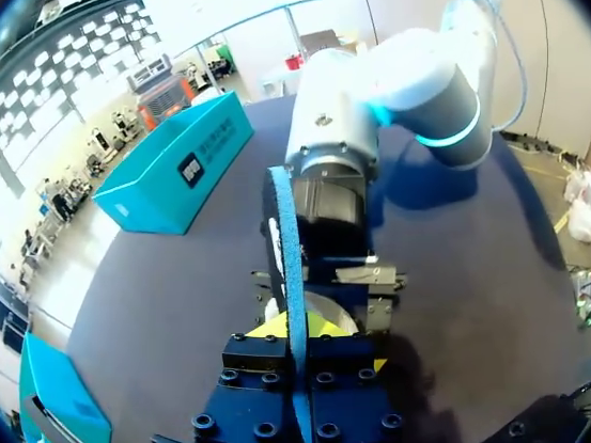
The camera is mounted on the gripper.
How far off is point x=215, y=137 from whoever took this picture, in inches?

About 18.0 in.

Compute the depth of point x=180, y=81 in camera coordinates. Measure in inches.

About 89.4 in.

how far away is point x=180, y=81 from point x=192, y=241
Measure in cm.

About 299.3 cm.

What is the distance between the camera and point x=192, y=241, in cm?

About 37.1 cm.

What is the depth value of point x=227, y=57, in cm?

About 512.5 cm.

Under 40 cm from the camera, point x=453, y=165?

Yes.

